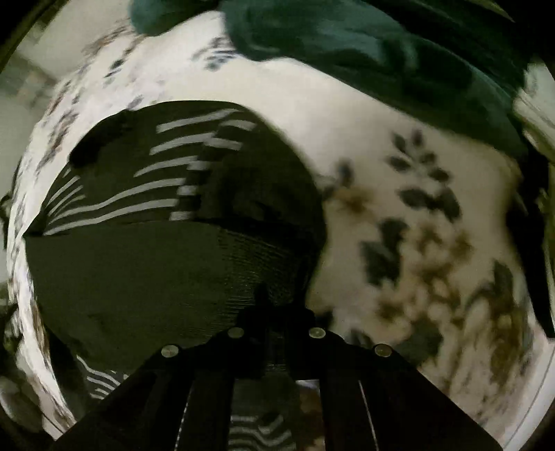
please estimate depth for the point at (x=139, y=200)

around 16.1 cm

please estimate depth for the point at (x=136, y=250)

around 14.9 cm

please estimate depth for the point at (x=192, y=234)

around 14.2 cm

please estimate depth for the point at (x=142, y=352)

around 12.9 cm

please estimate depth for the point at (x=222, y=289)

around 12.9 cm

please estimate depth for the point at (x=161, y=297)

around 13.5 cm

